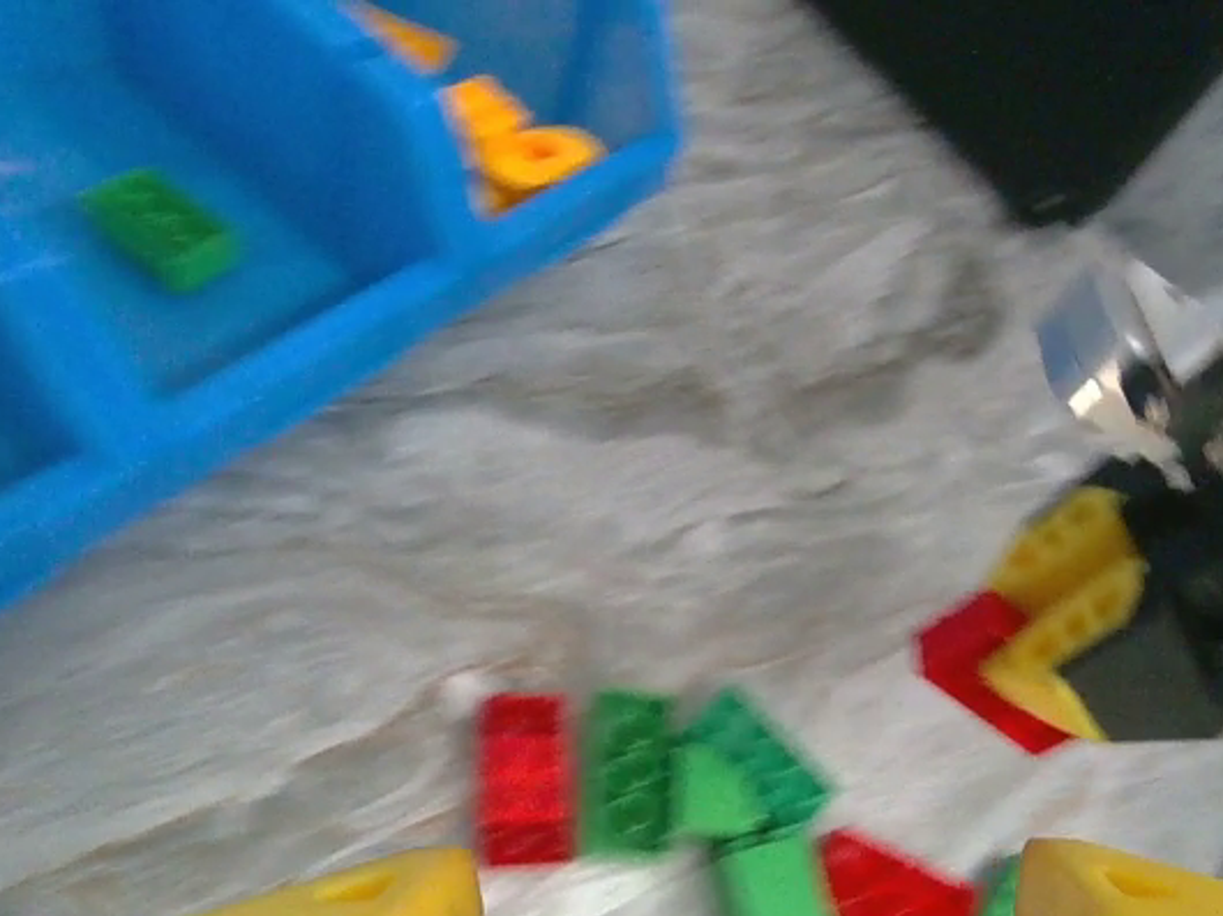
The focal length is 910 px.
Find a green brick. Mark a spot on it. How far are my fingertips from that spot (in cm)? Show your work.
Where the fingertips would meet: at (744, 896), depth ≈ 9.3 cm
Green brick: at (774, 887), depth ≈ 33.2 cm
Forward = object depth - fingertip depth = 33.2 - 9.3 = 23.9 cm
Right of the fingertips ≈ 1.4 cm
Down from the fingertips ≈ 8.7 cm
Straight-line distance = sqrt(forward^2 + right^2 + down^2) = sqrt(23.9^2 + 1.4^2 + 8.7^2) = 25.5 cm
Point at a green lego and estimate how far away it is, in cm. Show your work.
Location: (137, 208)
Edges: (133, 260), (186, 194)
Apparent size = sqrt((186 - 133)^2 + (260 - 194)^2) = 85 px
Real size ≈ 3.7 cm
Distance from the camera = focal length * real size / apparent size = 910 * 3.7 / 85 = 39.6 cm
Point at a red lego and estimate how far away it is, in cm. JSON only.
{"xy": [891, 898], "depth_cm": 35.6}
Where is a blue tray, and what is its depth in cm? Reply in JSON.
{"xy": [123, 386], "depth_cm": 28.6}
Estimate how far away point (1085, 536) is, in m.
0.276
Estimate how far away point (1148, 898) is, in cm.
7.6
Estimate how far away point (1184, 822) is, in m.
0.451
